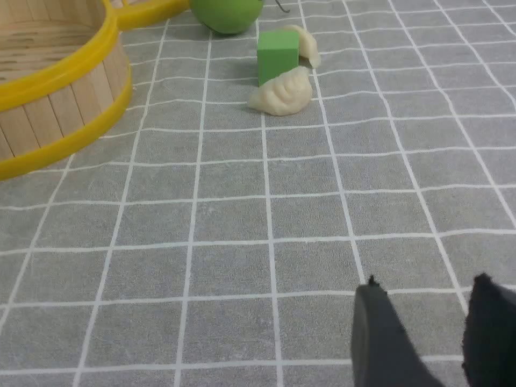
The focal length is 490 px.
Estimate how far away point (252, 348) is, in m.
0.24
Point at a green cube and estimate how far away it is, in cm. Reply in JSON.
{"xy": [279, 42], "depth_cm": 40.2}
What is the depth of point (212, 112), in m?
0.40
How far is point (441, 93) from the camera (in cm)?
40.0
